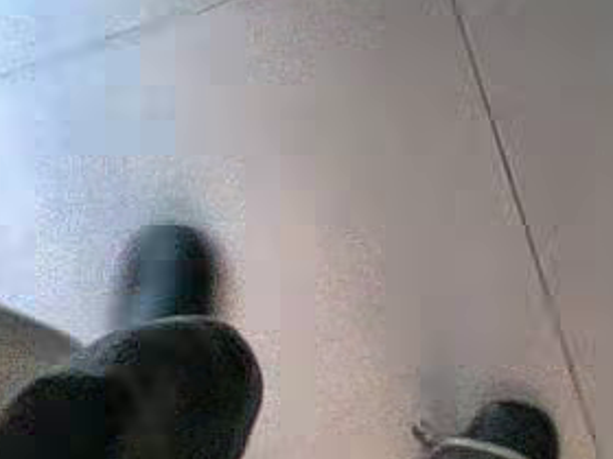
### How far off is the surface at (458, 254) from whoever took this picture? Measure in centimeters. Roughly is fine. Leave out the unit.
61

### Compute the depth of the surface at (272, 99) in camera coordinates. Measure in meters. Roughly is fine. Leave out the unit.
0.66

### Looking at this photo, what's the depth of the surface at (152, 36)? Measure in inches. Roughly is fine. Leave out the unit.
27

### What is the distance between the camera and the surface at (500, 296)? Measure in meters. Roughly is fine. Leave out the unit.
0.61

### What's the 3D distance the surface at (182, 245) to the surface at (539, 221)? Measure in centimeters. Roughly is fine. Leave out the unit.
26

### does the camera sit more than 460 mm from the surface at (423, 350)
yep

